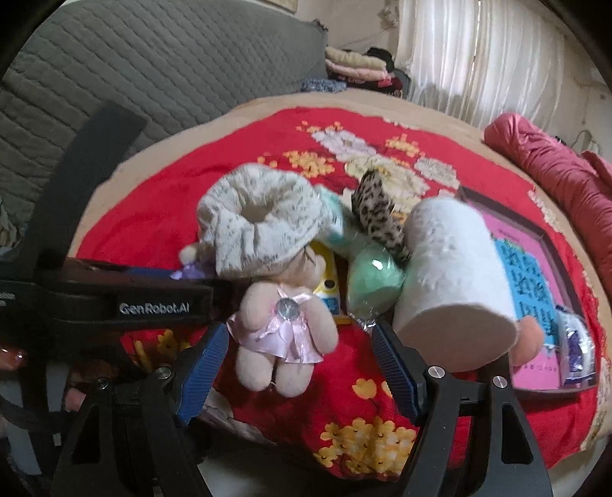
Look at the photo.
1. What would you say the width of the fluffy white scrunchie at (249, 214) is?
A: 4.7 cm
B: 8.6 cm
B
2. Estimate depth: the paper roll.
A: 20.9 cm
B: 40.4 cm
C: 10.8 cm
C
